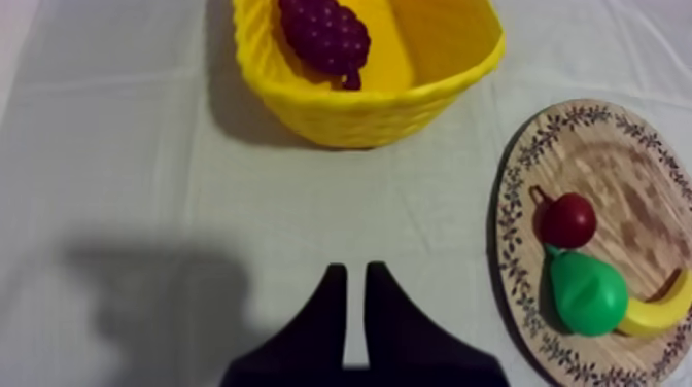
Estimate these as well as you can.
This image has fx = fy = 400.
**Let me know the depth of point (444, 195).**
34.1 centimeters

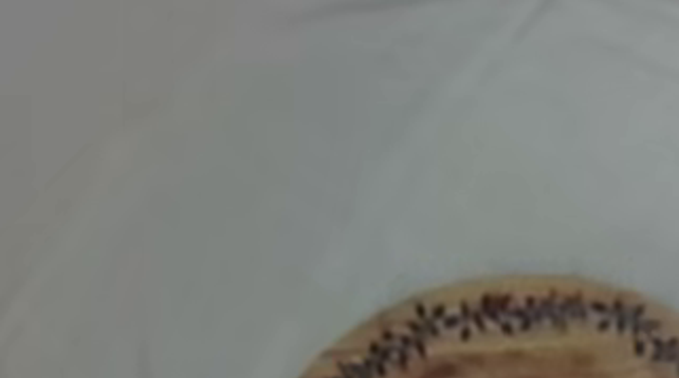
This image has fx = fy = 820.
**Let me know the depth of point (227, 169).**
56.0 centimeters

